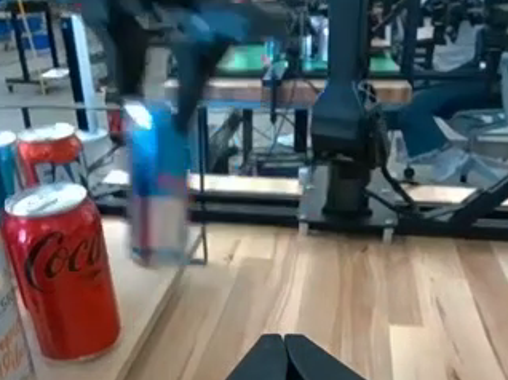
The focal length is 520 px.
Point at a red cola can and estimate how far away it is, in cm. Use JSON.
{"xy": [51, 225], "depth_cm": 33.3}
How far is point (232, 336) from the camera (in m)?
0.491
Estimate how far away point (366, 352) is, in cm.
46.4
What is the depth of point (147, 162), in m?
0.408
